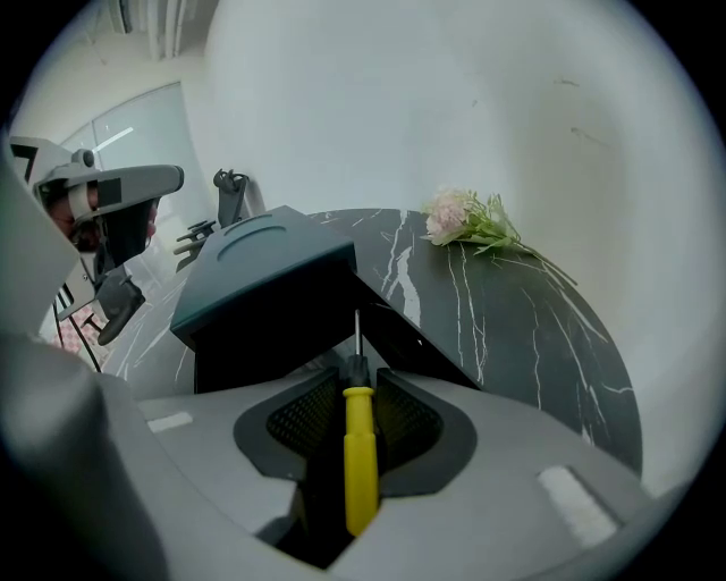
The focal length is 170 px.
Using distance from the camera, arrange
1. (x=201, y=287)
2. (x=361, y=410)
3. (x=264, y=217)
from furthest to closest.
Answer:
(x=264, y=217) → (x=201, y=287) → (x=361, y=410)

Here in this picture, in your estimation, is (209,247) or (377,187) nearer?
(209,247)

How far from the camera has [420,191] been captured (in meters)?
0.34

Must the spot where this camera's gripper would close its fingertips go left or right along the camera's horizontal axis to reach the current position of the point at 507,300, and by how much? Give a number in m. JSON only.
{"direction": "right", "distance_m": 0.165}

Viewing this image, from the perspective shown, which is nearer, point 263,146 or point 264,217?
point 264,217

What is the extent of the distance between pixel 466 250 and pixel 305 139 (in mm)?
609

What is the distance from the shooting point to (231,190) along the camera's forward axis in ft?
3.14

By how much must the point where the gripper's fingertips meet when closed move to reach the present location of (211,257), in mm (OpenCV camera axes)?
(-154, -85, 42)

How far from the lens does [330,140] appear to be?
0.41 m

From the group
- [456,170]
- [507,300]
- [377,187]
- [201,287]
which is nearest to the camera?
[201,287]

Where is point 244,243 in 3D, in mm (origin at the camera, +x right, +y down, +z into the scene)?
(-125, -46, 160)

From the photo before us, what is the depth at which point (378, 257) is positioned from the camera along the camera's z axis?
0.24 metres

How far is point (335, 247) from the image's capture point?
126 mm

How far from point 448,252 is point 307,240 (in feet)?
0.63

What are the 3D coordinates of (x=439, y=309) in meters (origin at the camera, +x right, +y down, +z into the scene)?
(0.076, 0.022, 0.158)

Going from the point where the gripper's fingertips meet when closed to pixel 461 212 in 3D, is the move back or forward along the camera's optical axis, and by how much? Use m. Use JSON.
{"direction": "forward", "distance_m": 0.097}

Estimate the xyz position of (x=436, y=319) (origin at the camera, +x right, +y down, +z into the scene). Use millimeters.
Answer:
(69, 30, 150)

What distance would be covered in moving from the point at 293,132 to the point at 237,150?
0.88 metres

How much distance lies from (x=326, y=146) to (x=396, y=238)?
0.41 meters

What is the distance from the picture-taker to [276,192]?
81.9cm

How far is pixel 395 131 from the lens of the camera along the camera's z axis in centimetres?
28.6

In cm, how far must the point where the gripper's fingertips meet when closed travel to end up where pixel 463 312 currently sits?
11.7

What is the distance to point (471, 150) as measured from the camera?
221mm

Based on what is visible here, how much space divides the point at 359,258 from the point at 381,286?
2.77 inches

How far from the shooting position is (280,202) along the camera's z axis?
842 mm

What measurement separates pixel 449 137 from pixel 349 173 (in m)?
0.28

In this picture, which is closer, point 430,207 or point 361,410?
point 361,410
